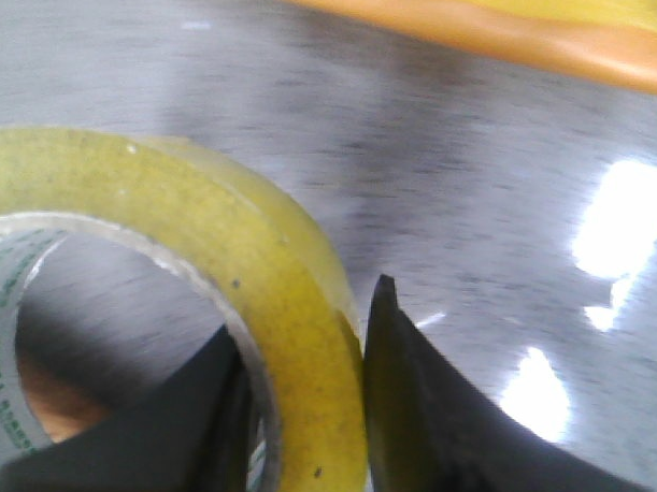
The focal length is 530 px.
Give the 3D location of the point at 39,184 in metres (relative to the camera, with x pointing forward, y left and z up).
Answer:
(0.090, 0.049, 0.011)

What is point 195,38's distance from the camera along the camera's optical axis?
0.772ft

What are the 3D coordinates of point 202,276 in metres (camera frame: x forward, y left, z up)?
(0.093, 0.022, -0.005)

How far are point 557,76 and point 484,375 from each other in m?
0.116

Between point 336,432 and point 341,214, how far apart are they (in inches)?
5.16

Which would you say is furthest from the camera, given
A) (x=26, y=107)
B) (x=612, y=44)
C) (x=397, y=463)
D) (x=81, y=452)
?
(x=26, y=107)

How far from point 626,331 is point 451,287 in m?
0.063

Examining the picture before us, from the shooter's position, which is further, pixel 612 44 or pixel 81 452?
pixel 612 44

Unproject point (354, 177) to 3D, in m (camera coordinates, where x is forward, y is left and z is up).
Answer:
(0.219, -0.011, 0.029)

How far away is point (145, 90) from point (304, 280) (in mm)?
189

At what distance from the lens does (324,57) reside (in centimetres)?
21.7

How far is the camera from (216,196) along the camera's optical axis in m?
0.093

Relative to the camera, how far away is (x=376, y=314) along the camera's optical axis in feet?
0.392

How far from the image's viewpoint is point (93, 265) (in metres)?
0.268

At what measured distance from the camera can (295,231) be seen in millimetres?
110

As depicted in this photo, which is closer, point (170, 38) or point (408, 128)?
point (408, 128)

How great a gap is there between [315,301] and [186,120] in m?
0.172

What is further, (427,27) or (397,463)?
(427,27)

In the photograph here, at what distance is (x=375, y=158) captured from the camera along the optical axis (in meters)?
0.215

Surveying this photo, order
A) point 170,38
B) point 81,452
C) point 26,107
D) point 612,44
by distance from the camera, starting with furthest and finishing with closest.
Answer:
point 26,107, point 170,38, point 612,44, point 81,452

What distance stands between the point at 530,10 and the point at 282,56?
0.122 meters

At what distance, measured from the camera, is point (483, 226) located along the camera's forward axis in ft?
0.672

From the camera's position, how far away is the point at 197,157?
0.102m
